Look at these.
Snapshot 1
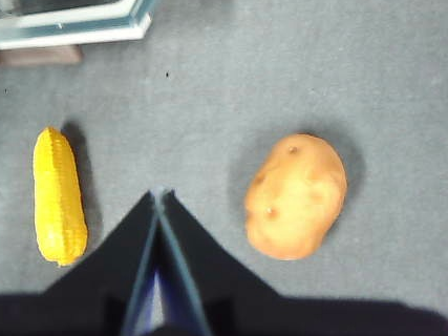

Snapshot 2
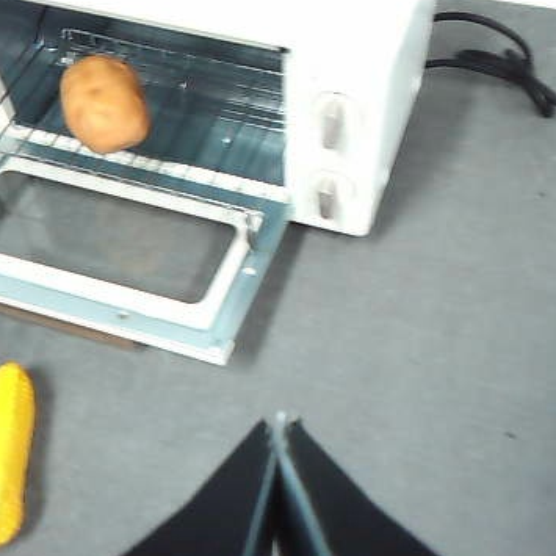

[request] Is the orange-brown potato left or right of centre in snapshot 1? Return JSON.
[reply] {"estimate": "right"}
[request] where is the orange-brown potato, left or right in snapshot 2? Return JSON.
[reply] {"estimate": "left"}
